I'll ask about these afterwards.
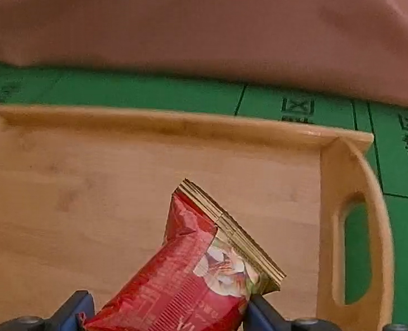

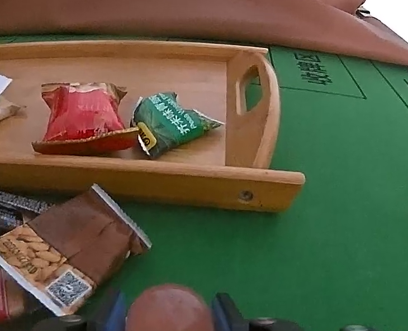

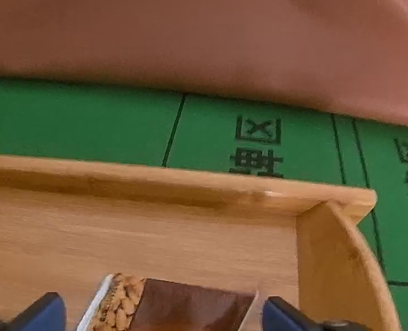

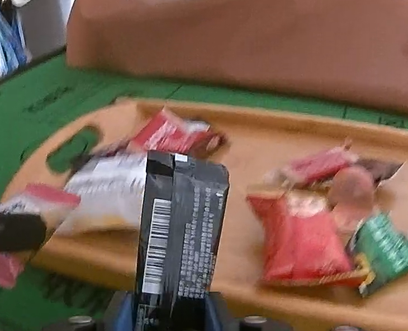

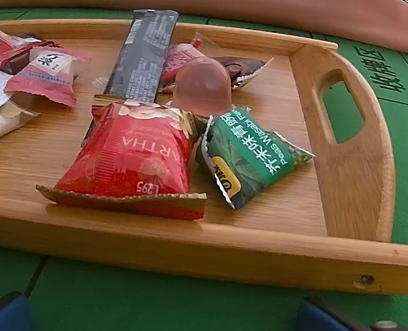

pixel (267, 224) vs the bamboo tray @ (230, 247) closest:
The bamboo tray @ (230, 247)
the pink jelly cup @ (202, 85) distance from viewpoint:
24 cm
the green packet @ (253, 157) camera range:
20 cm
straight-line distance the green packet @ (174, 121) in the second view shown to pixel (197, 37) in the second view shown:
32 cm
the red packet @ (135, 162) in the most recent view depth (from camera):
16 cm
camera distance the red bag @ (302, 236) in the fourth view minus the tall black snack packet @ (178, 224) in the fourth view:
12 cm
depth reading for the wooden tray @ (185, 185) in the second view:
23 cm
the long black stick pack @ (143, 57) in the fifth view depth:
27 cm
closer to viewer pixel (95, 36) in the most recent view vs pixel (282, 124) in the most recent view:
Pixel (282, 124) in the most recent view
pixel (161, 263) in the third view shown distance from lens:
20 cm
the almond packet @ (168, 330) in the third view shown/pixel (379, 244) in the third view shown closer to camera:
The almond packet @ (168, 330) in the third view shown
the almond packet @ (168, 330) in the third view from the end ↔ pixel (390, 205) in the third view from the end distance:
17 cm
